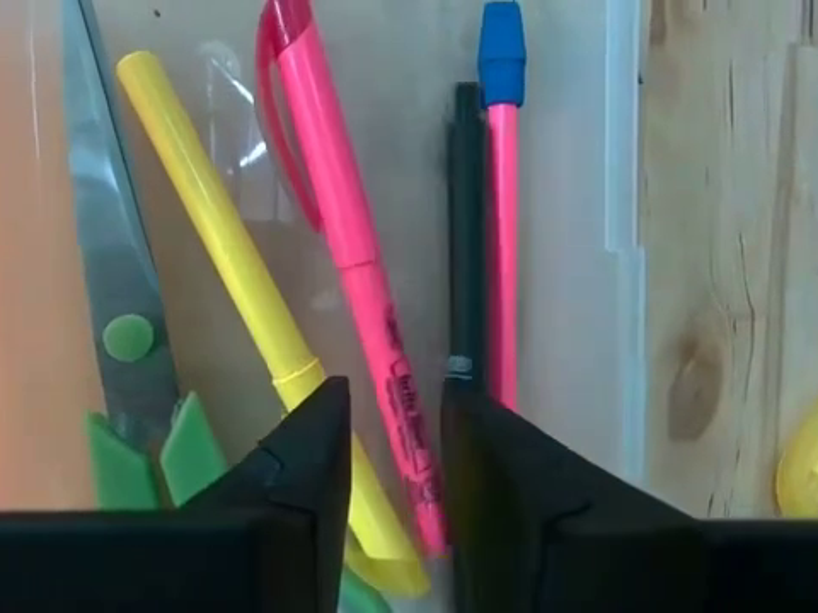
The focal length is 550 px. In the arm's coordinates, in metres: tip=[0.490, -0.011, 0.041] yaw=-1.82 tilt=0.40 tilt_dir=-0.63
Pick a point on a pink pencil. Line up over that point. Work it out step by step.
Pink pencil: pixel (501, 205)
Where the gripper would land: (383, 394)
Gap right in the image ≈ 0.029 m
Gap up in the image ≈ 0.045 m
Image right, in the arm's axes = (cos(yaw), sin(yaw)) = (cos(-1.82), sin(-1.82)) = (-0.247, -0.969)
Image up, in the arm's axes = (-sin(yaw), cos(yaw)) = (0.969, -0.247)
Move = gap right × image right + gap up × image up = 0.029 × (-0.247, -0.969) + 0.045 × (0.969, -0.247) = (0.036, -0.039) m
Goal = tip + move = (0.490, -0.011) + (0.036, -0.039) = (0.526, -0.050) m
Length of the move = √(0.036² + (-0.039)²) = 0.053 m
Lined up before the move (within 0.02 m)? 0.053 ≥ 0.02, so no
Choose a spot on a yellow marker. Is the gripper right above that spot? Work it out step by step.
Yellow marker: pixel (239, 290)
Where the gripper would land: (383, 394)
Gap right in the image ≈ -0.033 m
Gap up in the image ≈ 0.024 m
Image right, in the arm's axes = (cos(yaw), sin(yaw)) = (cos(-1.82), sin(-1.82)) = (-0.247, -0.969)
Image up, in the arm's axes = (-sin(yaw), cos(yaw)) = (0.969, -0.247)
Move = gap right × image right + gap up × image up = -0.033 × (-0.247, -0.969) + 0.024 × (0.969, -0.247) = (0.031, 0.026) m
Goal = tip + move = (0.490, -0.011) + (0.031, 0.026) = (0.521, 0.015) m
Length of the move = √(0.031² + 0.026²) = 0.040 m
Lined up (within 0.02 m)? 0.040 ≥ 0.02, so no
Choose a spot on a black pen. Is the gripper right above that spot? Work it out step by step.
Black pen: pixel (466, 239)
Where the gripper would land: (383, 394)
Gap right in the image ≈ 0.020 m
Gap up in the image ≈ 0.036 m
Image right, in the arm's axes = (cos(yaw), sin(yaw)) = (cos(-1.82), sin(-1.82)) = (-0.247, -0.969)
Image up, in the arm's axes = (-sin(yaw), cos(yaw)) = (0.969, -0.247)
Move = gap right × image right + gap up × image up = 0.020 × (-0.247, -0.969) + 0.036 × (0.969, -0.247) = (0.030, -0.028) m
Goal = tip + move = (0.490, -0.011) + (0.030, -0.028) = (0.520, -0.039) m
Length of the move = √(0.030² + (-0.028)²) = 0.041 m
Lined up (within 0.02 m)? 0.041 ≥ 0.02, so no
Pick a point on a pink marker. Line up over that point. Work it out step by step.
Pink marker: pixel (368, 297)
Where the gripper would land: (383, 394)
Gap right in the image ≈ -0.005 m
Gap up in the image ≈ 0.023 m
Image right, in the arm's axes = (cos(yaw), sin(yaw)) = (cos(-1.82), sin(-1.82)) = (-0.247, -0.969)
Image up, in the arm's axes = (-sin(yaw), cos(yaw)) = (0.969, -0.247)
Move = gap right × image right + gap up × image up = -0.005 × (-0.247, -0.969) + 0.023 × (0.969, -0.247) = (0.024, -0.001) m
Goal = tip + move = (0.490, -0.011) + (0.024, -0.001) = (0.514, -0.012) m
Length of the move = √(0.024² + (-0.001)²) = 0.024 m
Lined up before the move (within 0.02 m)? 0.024 ≥ 0.02, so no
